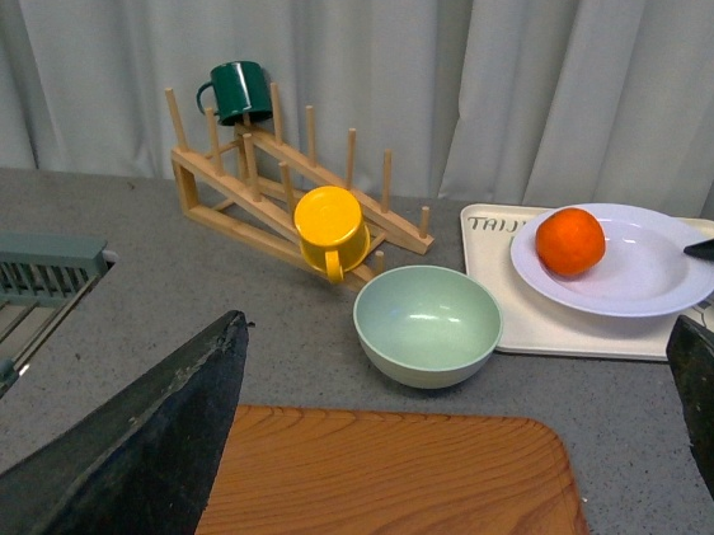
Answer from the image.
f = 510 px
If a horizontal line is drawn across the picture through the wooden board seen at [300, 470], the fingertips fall above it.
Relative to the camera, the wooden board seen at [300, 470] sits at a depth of 374 millimeters.
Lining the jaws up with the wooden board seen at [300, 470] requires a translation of 88 millimeters to the left and 270 millimeters down.
